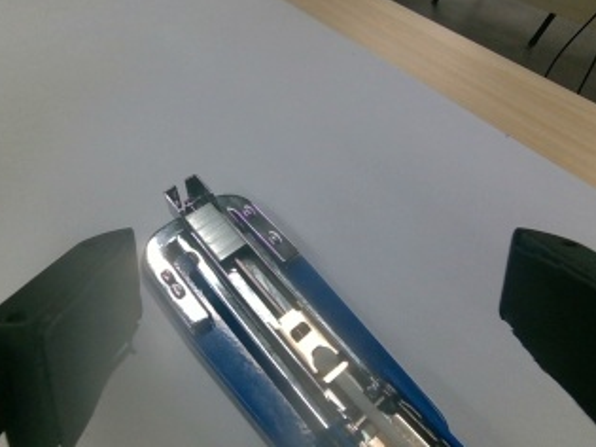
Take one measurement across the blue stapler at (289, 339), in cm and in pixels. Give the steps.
Physical size ~ 5.3 cm
Edge pixels: (230, 392), (338, 297)
Size in pixels = sqrt((338 - 230)**2 + (392 - 297)**2) = 144 px
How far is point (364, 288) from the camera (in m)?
0.177
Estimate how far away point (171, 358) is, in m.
0.159
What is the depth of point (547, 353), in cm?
8.1
